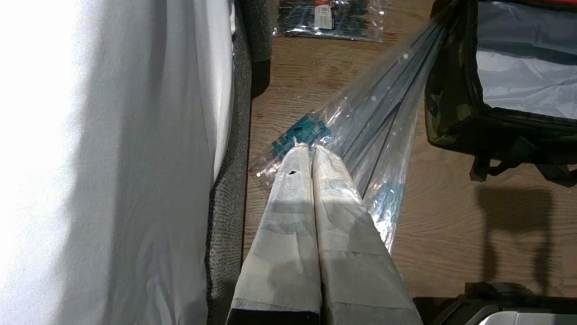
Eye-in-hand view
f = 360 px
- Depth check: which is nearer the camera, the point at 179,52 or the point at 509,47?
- Closer: the point at 179,52
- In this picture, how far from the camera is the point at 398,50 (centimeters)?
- The point at 398,50 sits about 73.2 centimetres away.
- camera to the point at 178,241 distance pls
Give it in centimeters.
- Depth: 23.1 centimetres.
